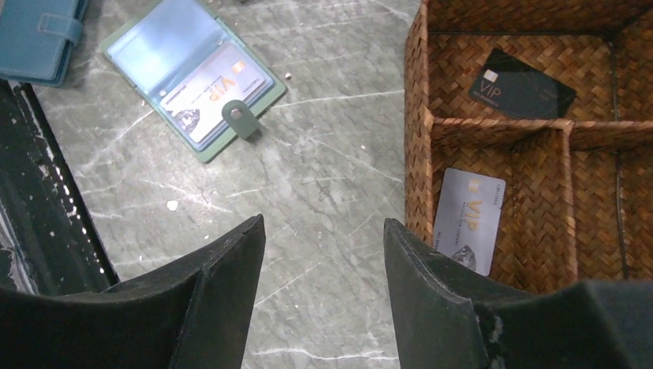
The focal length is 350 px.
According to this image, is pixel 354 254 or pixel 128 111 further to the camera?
pixel 128 111

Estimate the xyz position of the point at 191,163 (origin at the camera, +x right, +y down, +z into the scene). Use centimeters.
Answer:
(-12.5, -2.0, 32.3)

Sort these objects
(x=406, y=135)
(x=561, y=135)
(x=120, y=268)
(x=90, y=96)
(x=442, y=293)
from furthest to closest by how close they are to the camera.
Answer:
(x=90, y=96) → (x=120, y=268) → (x=406, y=135) → (x=561, y=135) → (x=442, y=293)

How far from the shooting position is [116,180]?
32.6 centimetres

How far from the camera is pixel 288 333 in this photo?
11.80 inches

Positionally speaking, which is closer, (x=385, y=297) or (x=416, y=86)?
(x=416, y=86)

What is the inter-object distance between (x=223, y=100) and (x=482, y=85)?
0.778 ft

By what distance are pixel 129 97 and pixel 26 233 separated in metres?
0.156

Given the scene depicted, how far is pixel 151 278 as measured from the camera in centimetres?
8.4

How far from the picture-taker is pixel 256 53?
1.092ft

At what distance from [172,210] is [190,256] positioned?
0.785 ft

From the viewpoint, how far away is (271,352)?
299 mm

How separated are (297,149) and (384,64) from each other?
11.4 cm

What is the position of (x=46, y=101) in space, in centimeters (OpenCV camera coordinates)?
(-27.2, -8.1, 34.0)

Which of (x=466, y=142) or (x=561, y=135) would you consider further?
(x=466, y=142)

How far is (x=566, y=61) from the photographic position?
31.1cm

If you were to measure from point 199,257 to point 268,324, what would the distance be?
0.226 metres

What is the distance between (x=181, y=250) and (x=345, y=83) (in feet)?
0.702

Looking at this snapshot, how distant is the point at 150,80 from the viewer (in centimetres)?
32.5

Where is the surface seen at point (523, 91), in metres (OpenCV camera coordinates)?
(0.180, -0.085, 0.309)

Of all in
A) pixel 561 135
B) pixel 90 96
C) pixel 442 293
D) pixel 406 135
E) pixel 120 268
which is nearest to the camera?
pixel 442 293

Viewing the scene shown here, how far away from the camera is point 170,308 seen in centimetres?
6.7

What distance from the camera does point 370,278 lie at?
30.1 centimetres
